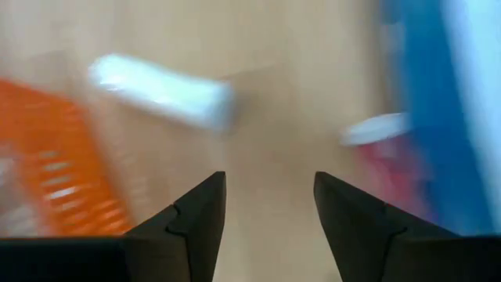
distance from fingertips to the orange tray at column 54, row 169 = 11.4 cm
